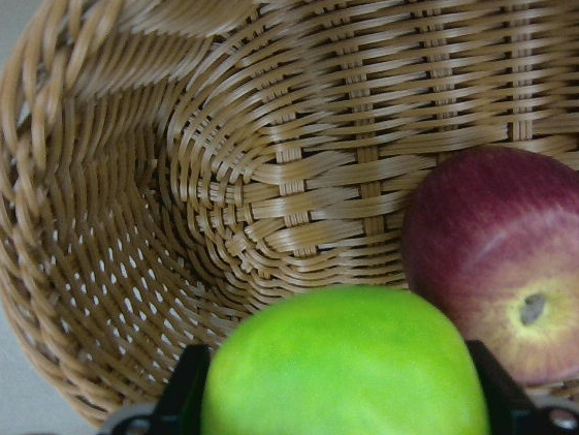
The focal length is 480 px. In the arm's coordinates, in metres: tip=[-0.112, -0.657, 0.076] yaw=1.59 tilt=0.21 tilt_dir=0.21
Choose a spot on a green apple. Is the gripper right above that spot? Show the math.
Green apple: at (357, 360)
Where the gripper would land: (317, 275)
Gap right in the picture ≈ 0.003 m
Gap up in the picture ≈ 0.023 m (measured parallel to the ground, though from here the point appears below the landing spot)
Picture right, in the arm's axes = (cos(yaw), sin(yaw)) = (cos(1.59), sin(1.59)) = (-0.019, 1.000)
Picture up, in the arm's axes = (-sin(yaw), cos(yaw)) = (-1.000, -0.019)
Move = gap right * picture right + gap up * picture up = 0.003 * (-0.019, 1.000) + 0.023 * (-1.000, -0.019) = (-0.023, 0.003) m
Target = tip + move = (-0.112, -0.657) + (-0.023, 0.003) = (-0.135, -0.654) m
Length of the move = sqrt((-0.023)^2 + 0.003^2) = 0.023 m
Lined up (within 0.02 m)? 0.023 >= 0.02, so no
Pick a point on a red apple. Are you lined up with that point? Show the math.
Red apple: at (513, 241)
Where the gripper would land: (317, 275)
Gap right in the picture ≈ 0.054 m
Gap up in the picture ≈ 0.043 m
Picture right, in the arm's axes = (cos(yaw), sin(yaw)) = (cos(1.59), sin(1.59)) = (-0.019, 1.000)
Picture up, in the arm's axes = (-sin(yaw), cos(yaw)) = (-1.000, -0.019)
Move = gap right * picture right + gap up * picture up = 0.054 * (-0.019, 1.000) + 0.043 * (-1.000, -0.019) = (-0.044, 0.053) m
Target = tip + move = (-0.112, -0.657) + (-0.044, 0.053) = (-0.156, -0.604) m
Length of the move = sqrt((-0.044)^2 + 0.053^2) = 0.069 m
Lined up (within 0.02 m)? 0.069 >= 0.02, so no
